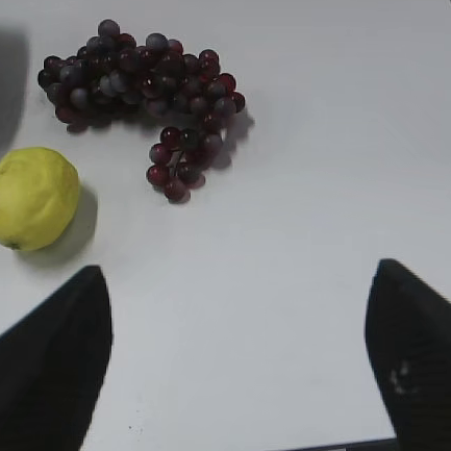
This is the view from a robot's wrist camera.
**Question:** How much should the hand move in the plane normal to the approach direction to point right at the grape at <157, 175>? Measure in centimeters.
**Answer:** 6.1 left, 7.5 down

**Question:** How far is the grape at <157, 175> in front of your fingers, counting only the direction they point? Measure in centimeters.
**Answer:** 27.1

